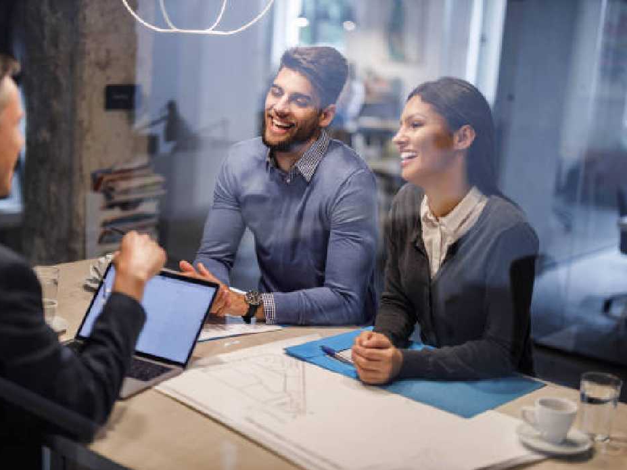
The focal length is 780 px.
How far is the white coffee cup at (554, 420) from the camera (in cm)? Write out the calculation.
Opposite edges: (524, 412), (577, 412)
Physical size across the view ≈ 7.8 cm
Size in pixels = 577 − 524 = 53 px
Depth = focal length × physical size ÷ size in pixels = 780 × 7.8 ÷ 53 = 114.8 cm
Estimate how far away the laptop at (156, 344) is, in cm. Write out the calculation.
Opposite edges: (171, 270), (119, 398)
Physical size across the view ≈ 26.5 cm
Size in pixels = √((171 − 119)² + (398 − 270)²) = 138 px
Depth = focal length × physical size ÷ size in pixels = 780 × 26.5 ÷ 138 = 149.8 cm
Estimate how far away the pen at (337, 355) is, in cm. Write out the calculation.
Opposite edges: (321, 348), (351, 357)
Physical size across the view ≈ 6.2 cm
Size in pixels = √((351 − 321)² + (357 − 348)²) = 31 px
Depth = focal length × physical size ÷ size in pixels = 780 × 6.2 ÷ 31 = 156.0 cm
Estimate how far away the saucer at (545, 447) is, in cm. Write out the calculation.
Opposite edges: (516, 434), (593, 444)
Physical size across the view ≈ 11.5 cm
Size in pixels = √((593 − 516)² + (444 − 434)²) = 78 px
Depth = focal length × physical size ÷ size in pixels = 780 × 11.5 ÷ 78 = 115.0 cm
